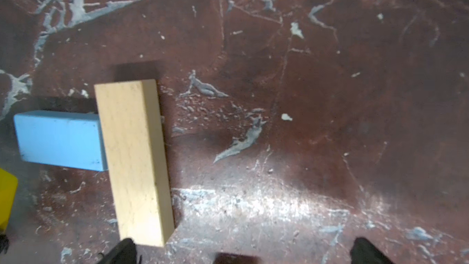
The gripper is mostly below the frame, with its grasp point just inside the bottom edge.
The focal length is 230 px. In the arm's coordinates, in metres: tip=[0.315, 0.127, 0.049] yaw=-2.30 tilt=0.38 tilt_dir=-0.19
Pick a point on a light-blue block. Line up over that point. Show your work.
Light-blue block: at (58, 138)
Spot straight below the gripper: (258, 201)
Error right in the picture ≈ -0.116 m
Error up in the picture ≈ 0.032 m
Picture right, in the arm's axes = (cos(yaw), sin(yaw)) = (cos(-2.30), sin(-2.30)) = (-0.666, -0.746)
Picture up, in the arm's axes = (-sin(yaw), cos(yaw)) = (0.746, -0.666)
Move = error right × picture right + error up × picture up = -0.116 × (-0.666, -0.746) + 0.032 × (0.746, -0.666) = (0.101, 0.065) m
New position = tip + move = (0.315, 0.127) + (0.101, 0.065) = (0.416, 0.192) m
Length of the move = √(0.101² + 0.065²) = 0.120 m
Lined up before the move (within 0.02 m)? 0.120 ≥ 0.02, so no
